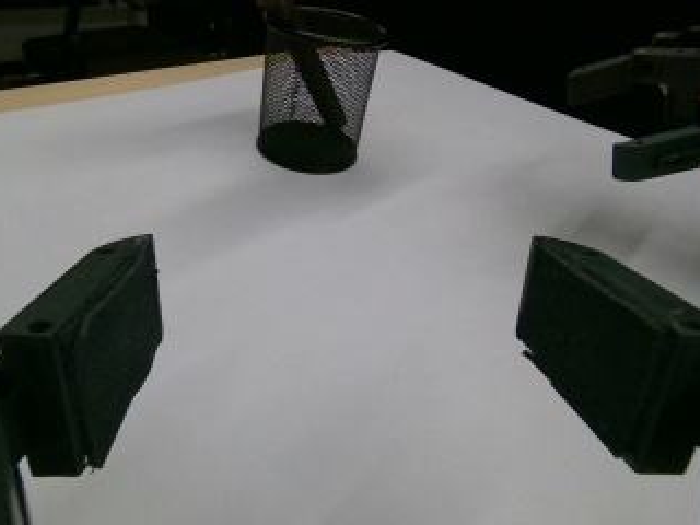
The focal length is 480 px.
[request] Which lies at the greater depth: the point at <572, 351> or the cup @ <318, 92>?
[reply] The cup @ <318, 92> is deeper.
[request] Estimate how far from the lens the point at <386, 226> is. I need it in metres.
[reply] Close to 0.325 m.
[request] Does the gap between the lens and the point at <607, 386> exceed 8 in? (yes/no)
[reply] No.
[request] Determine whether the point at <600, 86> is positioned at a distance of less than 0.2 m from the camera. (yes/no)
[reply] No.
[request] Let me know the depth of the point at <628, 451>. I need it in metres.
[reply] Around 0.081 m.
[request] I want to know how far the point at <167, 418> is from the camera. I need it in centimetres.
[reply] Roughly 18.3 cm.
